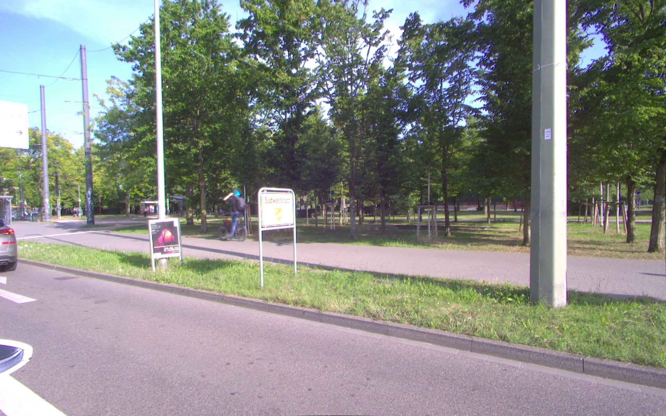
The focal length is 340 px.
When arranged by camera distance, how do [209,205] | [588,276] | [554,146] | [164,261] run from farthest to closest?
[209,205] → [164,261] → [588,276] → [554,146]

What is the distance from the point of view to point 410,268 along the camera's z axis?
7.33 m

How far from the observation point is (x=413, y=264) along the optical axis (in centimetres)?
773

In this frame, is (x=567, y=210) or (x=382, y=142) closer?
(x=567, y=210)

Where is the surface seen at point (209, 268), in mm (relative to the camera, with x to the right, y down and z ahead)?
(-2907, 1212, 7999)

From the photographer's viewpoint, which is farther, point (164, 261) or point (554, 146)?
point (164, 261)

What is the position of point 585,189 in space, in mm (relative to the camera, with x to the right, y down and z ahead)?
(7015, -679, 9501)

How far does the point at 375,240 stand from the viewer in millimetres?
12415

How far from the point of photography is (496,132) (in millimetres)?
9593

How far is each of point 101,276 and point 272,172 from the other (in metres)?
6.76

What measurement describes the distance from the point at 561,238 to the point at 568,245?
0.13m

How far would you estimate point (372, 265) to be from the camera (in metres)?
7.85

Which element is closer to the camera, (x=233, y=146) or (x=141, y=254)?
(x=141, y=254)

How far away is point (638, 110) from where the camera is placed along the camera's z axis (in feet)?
22.9

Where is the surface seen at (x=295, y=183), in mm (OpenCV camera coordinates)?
(-1680, -1292, 14956)

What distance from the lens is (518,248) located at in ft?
32.6

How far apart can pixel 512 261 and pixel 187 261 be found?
312 inches

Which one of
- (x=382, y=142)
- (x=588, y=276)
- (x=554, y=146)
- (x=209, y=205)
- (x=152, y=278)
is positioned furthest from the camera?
(x=209, y=205)

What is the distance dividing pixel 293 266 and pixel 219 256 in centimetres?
308

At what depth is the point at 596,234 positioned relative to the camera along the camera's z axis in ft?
46.9

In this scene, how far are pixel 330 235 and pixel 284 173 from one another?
3.33m

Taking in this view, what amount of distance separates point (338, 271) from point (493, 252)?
16.5 feet

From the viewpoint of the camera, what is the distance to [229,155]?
17589mm
